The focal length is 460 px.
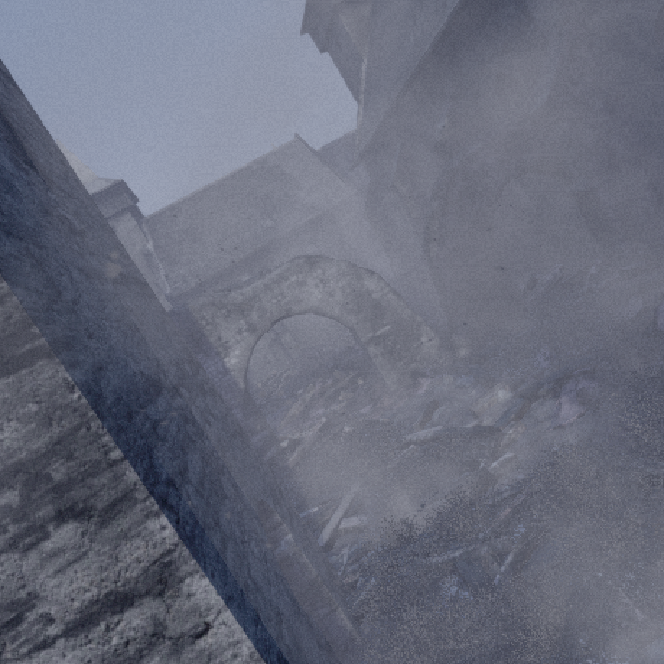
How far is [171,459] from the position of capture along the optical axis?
2.46m

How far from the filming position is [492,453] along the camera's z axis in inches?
232

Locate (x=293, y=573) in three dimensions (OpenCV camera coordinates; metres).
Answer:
(-0.32, 2.14, 4.35)

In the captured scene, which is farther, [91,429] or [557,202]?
[557,202]

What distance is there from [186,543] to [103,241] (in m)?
3.08

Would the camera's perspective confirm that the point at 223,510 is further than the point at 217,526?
Yes

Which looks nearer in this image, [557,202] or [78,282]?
[78,282]

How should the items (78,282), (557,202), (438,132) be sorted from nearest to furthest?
1. (78,282)
2. (557,202)
3. (438,132)

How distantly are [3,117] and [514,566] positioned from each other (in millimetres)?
5411

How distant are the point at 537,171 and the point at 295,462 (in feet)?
28.1

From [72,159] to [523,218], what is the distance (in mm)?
29652

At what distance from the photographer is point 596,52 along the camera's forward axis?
862 cm

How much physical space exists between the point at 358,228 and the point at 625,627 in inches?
1106

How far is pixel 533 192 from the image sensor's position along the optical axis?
39.9 ft

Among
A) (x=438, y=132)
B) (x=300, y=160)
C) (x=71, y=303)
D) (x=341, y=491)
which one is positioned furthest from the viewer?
(x=300, y=160)

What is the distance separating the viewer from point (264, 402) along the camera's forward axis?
18.7m

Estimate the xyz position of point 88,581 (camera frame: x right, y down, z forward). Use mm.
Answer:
(-932, 955, 1949)

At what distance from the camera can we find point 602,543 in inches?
147

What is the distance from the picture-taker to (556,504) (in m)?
4.07

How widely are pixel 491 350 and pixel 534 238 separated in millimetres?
5686

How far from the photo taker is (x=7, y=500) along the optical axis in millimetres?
1895

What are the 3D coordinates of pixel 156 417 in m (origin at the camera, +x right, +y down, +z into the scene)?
(-0.95, 0.46, 2.65)

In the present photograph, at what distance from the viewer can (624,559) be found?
3.53 metres
